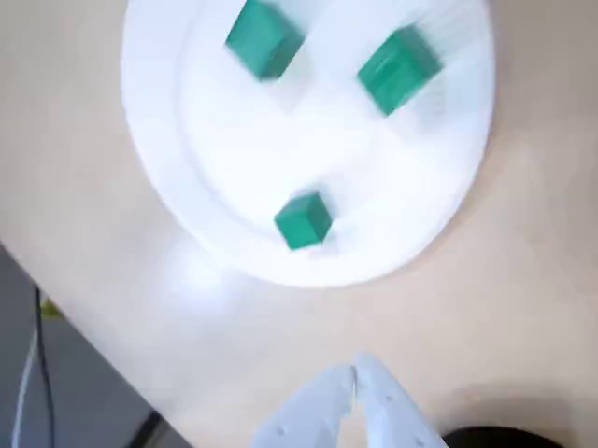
- Given pixel column 436, row 54 and pixel column 265, row 86, return the one closer to the camera.
- Pixel column 436, row 54
- At what distance from the camera does pixel column 368, row 194 appear in centimetres?
- Approximately 17.4 cm
- What's the camera's distance to pixel column 299, row 46 in centimetres?
- Approximately 15.3 cm
- How much further from the camera does pixel column 351, row 220 appear to be than pixel column 434, row 42 in centimetres?
- Approximately 5.2 cm
- Checking: how far is pixel column 351, row 220 from pixel column 436, row 54 in centimetres?
- Approximately 8.5 cm
- Depth to pixel column 116, row 49, please. (Unit: centimetres)
- Approximately 19.3 cm
